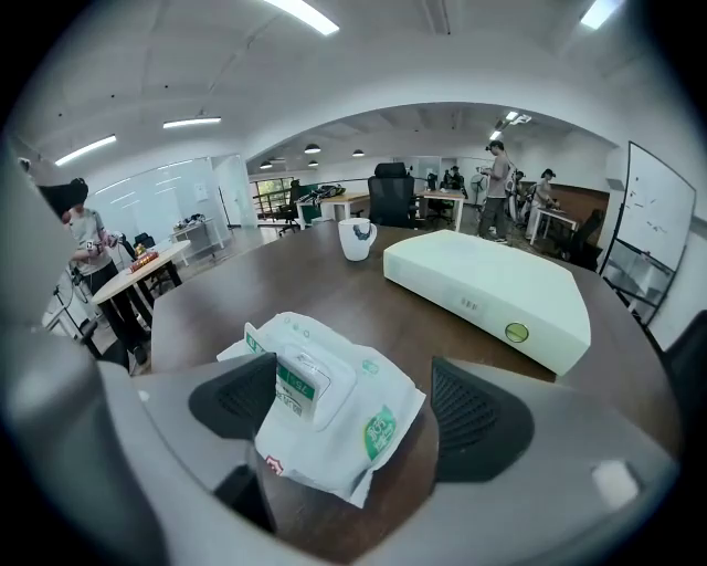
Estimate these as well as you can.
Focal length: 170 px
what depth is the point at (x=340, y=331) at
About 0.229 meters
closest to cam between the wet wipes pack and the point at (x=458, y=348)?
The wet wipes pack
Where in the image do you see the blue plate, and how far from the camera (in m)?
I don't see a blue plate.
